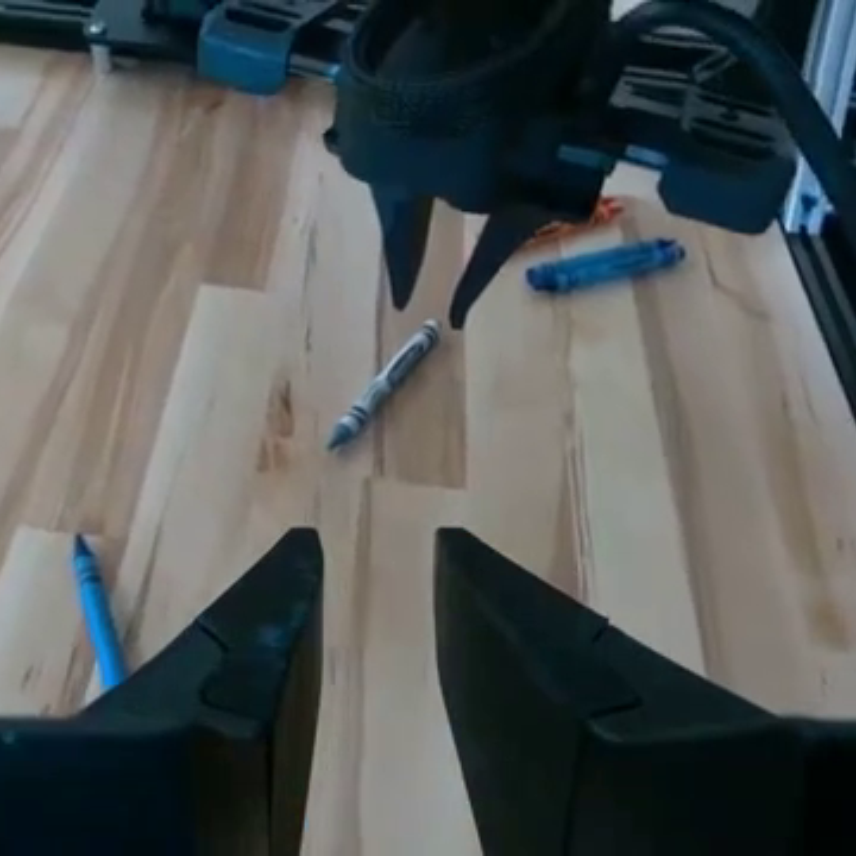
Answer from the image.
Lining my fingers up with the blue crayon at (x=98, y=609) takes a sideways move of 9 cm left.
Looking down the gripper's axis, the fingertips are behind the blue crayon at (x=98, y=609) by 14 cm.
